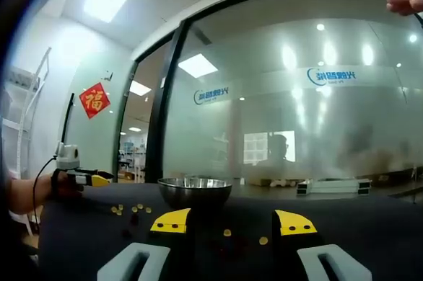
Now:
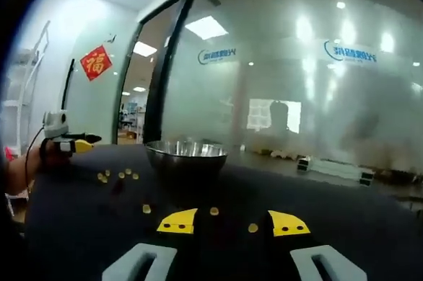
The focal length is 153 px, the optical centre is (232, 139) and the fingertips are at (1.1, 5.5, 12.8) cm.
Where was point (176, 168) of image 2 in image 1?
[187, 201]
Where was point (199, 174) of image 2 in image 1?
[207, 205]
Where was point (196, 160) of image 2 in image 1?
[204, 191]
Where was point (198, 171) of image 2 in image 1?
[206, 203]
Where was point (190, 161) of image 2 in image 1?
[199, 193]
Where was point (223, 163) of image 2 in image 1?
[228, 193]
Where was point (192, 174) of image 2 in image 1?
[201, 205]
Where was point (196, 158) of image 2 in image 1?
[204, 190]
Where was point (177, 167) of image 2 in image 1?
[188, 200]
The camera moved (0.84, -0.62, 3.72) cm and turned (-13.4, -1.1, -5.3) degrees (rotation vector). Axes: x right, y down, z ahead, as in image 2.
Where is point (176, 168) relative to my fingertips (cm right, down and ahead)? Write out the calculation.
Same point in image 1: (187, 201)
Lens distortion: too large to triangulate
Estimated depth ~ 27.2 cm
Right of the camera ~ -10.7 cm
Down from the camera ~ 5.4 cm
From the fingertips = (right, down, depth) - fingertips = (-10.7, 5.4, 27.2) - (1.1, 5.5, 12.8) = (-11.8, -0.1, 14.4) cm
Between the fingers? no
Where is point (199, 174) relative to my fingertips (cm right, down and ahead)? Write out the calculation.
Same point in image 1: (207, 205)
Lens distortion: too large to triangulate
Estimated depth ~ 29.1 cm
Right of the camera ~ -6.5 cm
Down from the camera ~ 6.8 cm
From the fingertips = (right, down, depth) - fingertips = (-6.5, 6.8, 29.1) - (1.1, 5.5, 12.8) = (-7.6, 1.3, 16.3) cm
Between the fingers? no
